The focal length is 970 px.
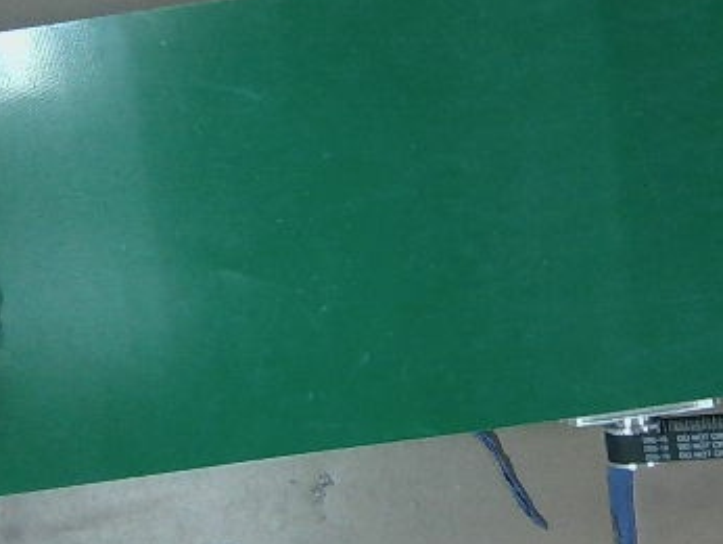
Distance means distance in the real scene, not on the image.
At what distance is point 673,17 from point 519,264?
0.094 meters

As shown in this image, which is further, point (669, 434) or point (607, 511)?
point (607, 511)

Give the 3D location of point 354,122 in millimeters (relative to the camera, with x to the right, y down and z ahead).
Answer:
(-2, -48, 315)

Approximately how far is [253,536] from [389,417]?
114 millimetres

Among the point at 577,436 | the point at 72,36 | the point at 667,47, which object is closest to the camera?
the point at 667,47

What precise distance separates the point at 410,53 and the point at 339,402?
115 mm

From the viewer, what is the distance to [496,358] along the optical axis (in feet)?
1.023

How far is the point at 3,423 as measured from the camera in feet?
1.096

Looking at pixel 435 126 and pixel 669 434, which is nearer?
pixel 435 126

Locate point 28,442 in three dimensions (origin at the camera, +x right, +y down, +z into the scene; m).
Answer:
(-0.108, 0.055, 0.333)

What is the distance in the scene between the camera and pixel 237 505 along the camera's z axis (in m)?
0.401

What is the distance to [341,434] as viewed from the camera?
31.9 centimetres

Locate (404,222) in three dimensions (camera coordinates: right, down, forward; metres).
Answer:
(0.014, -0.016, 0.314)

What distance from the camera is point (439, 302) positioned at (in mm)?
314

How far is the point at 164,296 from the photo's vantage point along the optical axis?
32.5 centimetres

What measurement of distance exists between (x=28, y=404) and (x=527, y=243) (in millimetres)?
171

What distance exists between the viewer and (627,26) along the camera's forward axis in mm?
301

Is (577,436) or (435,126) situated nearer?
(435,126)

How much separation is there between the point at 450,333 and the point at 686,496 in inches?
5.42

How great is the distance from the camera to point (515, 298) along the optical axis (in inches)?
12.23

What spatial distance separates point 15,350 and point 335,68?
139 millimetres

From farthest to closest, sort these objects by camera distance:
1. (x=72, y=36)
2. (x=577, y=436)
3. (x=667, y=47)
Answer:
(x=577, y=436) > (x=72, y=36) > (x=667, y=47)

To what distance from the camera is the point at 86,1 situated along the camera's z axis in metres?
0.395
